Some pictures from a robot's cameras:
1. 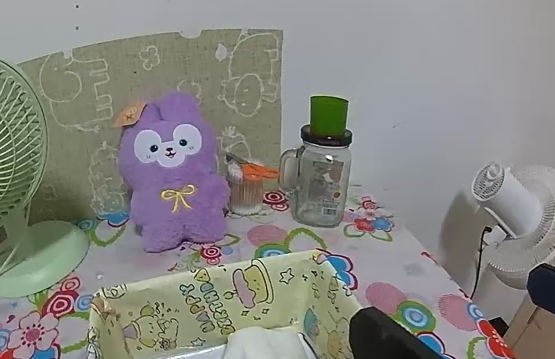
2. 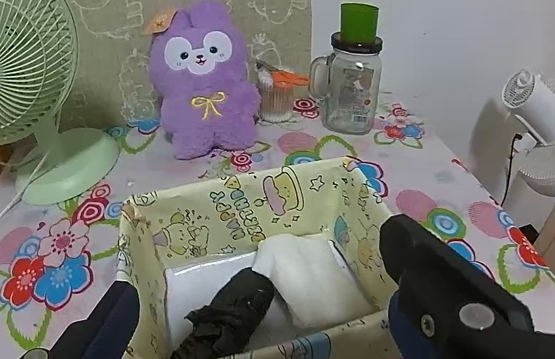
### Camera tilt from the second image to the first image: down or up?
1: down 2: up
2

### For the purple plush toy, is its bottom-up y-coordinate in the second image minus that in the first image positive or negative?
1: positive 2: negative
1

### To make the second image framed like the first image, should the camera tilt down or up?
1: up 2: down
1

